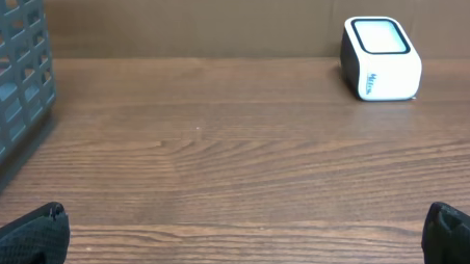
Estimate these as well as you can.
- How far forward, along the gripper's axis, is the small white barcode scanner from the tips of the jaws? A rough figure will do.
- 14 inches
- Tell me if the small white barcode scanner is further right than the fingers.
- Yep
